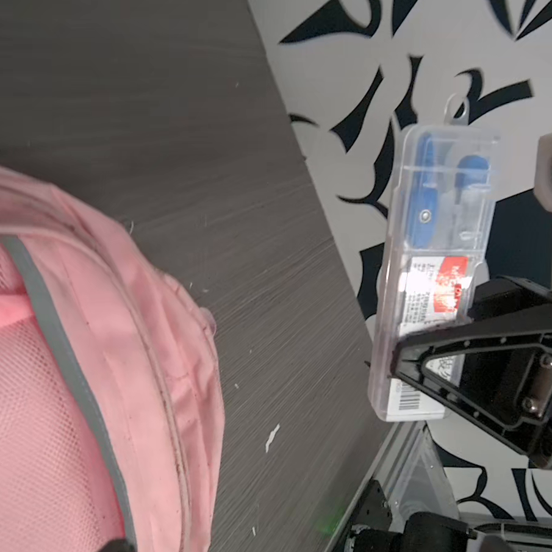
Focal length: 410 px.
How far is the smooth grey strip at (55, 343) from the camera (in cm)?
19.3
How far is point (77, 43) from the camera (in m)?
0.361
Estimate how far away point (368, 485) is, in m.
0.583
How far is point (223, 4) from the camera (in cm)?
53.3
